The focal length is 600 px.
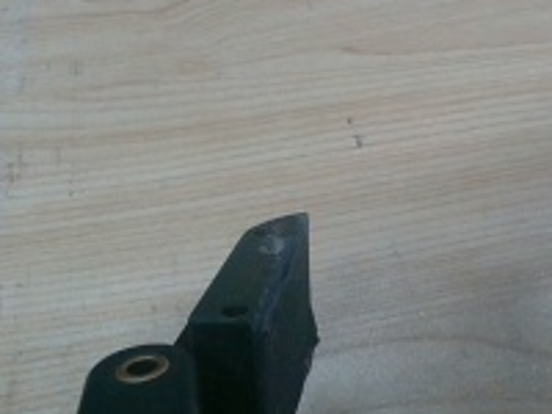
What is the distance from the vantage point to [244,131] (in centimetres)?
17.0

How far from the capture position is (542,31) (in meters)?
0.180

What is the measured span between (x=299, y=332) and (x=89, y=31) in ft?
0.491

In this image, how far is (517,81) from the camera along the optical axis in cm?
16.7

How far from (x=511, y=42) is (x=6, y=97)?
5.93 inches

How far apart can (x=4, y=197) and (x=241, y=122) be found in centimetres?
6.3

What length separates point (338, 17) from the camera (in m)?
0.197

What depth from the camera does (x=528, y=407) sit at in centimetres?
11.0

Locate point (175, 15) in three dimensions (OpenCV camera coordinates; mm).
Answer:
(-31, -62, 208)

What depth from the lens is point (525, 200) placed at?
0.141 m

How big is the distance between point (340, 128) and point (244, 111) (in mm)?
28

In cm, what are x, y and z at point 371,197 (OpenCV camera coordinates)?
(2.4, -0.2, 14.9)

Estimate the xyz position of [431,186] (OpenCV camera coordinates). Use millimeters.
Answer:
(40, -5, 148)

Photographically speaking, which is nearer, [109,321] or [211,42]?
[109,321]

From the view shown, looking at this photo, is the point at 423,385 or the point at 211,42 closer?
the point at 423,385

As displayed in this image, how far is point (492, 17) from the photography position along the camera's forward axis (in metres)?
0.187

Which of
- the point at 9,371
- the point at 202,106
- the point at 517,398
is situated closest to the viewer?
the point at 517,398

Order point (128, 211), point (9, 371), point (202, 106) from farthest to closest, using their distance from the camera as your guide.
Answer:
point (202, 106) > point (128, 211) > point (9, 371)

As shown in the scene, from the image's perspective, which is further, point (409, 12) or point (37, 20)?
point (37, 20)

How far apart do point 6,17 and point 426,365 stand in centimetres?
17.9

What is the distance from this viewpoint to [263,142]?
16.6cm

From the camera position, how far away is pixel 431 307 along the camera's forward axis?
0.127 m

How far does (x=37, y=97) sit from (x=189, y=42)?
0.047m
